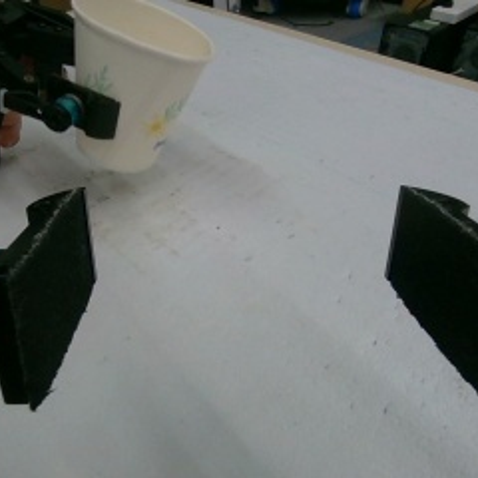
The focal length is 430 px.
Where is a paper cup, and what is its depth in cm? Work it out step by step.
Position in the image: (144, 54)
Opposite edges: (82, 85), (194, 85)
Span in the image = 194 - 82 = 112 px
Physical span ~ 6.2 cm
Distance from the camera = focal length * physical span / span in the image = 430 * 6.2 / 112 = 23.8 cm
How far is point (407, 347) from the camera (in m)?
0.201
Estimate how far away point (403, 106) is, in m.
0.380
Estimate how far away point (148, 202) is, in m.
0.288
